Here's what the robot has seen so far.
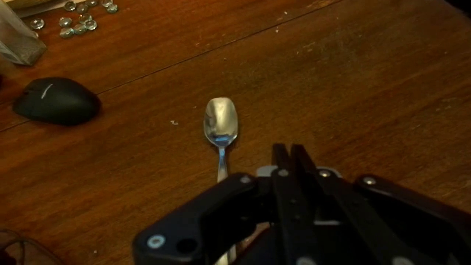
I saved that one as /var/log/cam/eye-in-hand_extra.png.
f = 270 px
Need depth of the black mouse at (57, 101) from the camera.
32.1 centimeters
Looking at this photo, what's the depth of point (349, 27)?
37.2 centimeters
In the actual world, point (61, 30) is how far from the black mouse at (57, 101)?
16.7 centimeters
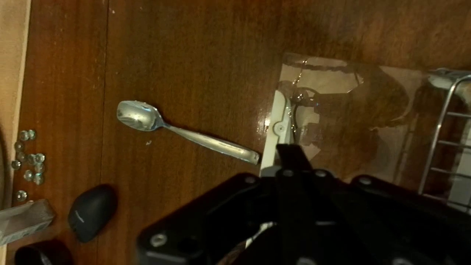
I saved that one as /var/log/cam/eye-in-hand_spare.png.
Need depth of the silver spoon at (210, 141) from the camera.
33.5 centimeters
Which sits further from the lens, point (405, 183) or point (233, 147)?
Point (233, 147)
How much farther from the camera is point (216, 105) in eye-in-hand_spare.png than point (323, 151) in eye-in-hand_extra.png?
4.9 centimeters
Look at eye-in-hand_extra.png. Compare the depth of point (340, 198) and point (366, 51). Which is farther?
Point (366, 51)
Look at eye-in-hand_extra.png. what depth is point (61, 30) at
41.9 centimeters
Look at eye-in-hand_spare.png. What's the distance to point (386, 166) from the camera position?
27.1 centimeters
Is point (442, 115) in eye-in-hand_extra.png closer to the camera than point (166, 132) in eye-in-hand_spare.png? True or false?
True
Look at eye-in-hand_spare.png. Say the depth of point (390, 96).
26.5 centimeters
